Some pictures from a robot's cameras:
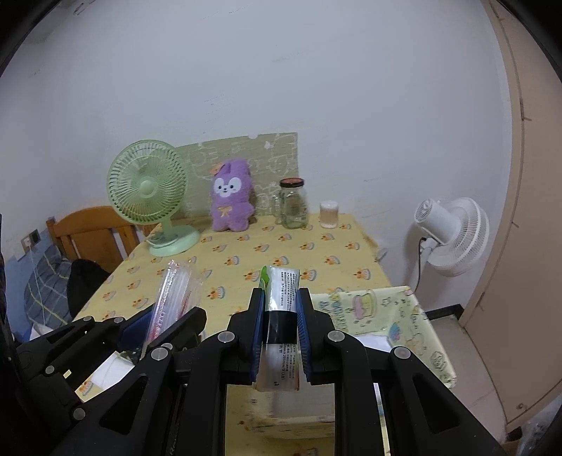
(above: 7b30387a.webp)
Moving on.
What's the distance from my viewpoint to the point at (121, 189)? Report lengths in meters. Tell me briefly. 0.403m, roughly.
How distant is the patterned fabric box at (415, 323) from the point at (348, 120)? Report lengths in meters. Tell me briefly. I'd say 0.612m.
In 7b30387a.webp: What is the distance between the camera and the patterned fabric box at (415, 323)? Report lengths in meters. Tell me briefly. 0.207m, roughly.
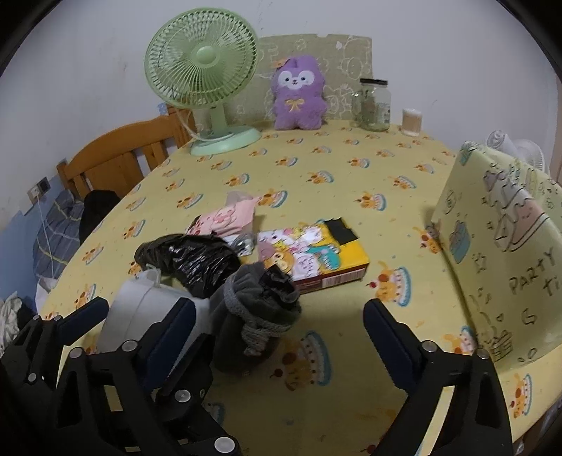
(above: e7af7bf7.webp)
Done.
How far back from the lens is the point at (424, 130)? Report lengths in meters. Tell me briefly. Approximately 0.505m.
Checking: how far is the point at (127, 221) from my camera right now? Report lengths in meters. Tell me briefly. That's 0.262m.
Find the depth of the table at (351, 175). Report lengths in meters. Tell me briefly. About 0.277m from the camera.
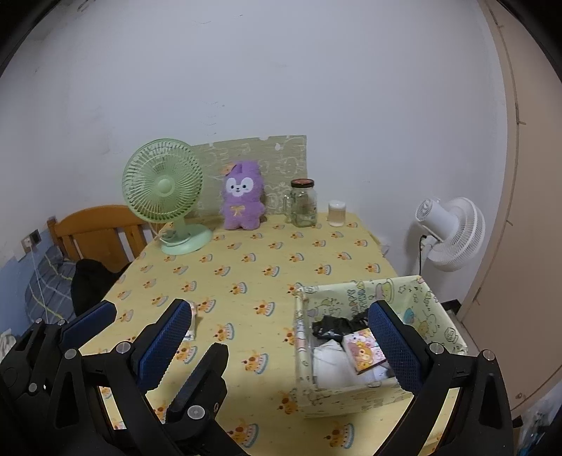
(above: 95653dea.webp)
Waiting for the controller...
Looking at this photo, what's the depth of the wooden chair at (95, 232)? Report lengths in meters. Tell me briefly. That's 0.774m.
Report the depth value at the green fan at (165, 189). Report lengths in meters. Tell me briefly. It's 0.444m away.
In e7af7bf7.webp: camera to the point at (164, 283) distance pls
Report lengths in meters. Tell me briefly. Approximately 0.169m.
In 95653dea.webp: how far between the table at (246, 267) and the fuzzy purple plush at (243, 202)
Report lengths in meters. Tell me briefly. I'd say 0.231m.
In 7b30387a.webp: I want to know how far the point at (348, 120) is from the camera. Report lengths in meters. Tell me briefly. Approximately 0.584m.
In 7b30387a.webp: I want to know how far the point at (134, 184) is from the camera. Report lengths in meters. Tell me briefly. I'd estimate 0.410m.
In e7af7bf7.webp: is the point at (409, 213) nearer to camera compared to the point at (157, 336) No.
